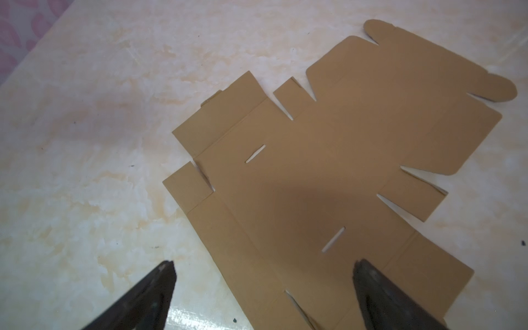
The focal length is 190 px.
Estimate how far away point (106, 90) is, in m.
0.365
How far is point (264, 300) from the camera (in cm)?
20.2
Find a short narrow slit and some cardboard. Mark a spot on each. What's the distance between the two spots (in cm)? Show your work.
Short narrow slit: pixel (263, 147), depth ~ 27.4 cm
Cardboard: pixel (395, 112), depth ~ 26.5 cm
Gap across the image ~ 19.5 cm
Depth gap = 27.4 - 26.5 = 0.9 cm
Total distance = sqrt(gap across the image**2 + depth gap**2) = sqrt(19.5**2 + 0.9**2) = 19.5 cm
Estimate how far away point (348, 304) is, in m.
0.191
